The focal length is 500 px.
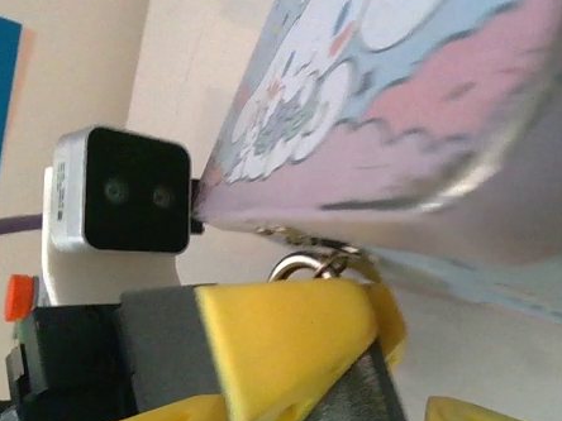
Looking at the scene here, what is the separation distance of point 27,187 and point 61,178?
1.928 feet

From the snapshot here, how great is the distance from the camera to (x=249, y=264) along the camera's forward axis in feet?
1.128

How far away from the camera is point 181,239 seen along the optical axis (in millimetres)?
181

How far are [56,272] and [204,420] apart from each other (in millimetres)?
102

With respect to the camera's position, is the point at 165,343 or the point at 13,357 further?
the point at 13,357

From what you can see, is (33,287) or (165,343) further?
(33,287)

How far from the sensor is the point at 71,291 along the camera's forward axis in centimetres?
16.1

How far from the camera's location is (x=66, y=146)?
166 mm

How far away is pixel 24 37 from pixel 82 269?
2.014ft

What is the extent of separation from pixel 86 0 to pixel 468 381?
70.3 cm

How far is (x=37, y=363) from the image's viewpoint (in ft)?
0.433

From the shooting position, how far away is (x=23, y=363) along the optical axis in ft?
0.440

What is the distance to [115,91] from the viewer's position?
732 mm

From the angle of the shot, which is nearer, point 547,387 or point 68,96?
point 547,387

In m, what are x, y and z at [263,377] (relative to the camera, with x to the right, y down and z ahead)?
(-0.003, 0.035, 0.102)

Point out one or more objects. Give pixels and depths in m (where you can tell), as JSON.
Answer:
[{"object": "pale blue tin", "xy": [448, 104]}, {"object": "padlock", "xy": [353, 405], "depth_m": 0.111}, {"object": "thin shackle", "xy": [309, 266], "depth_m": 0.128}]

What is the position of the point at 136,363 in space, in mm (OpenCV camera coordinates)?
(-36, 39, 125)

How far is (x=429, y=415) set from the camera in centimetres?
8.3
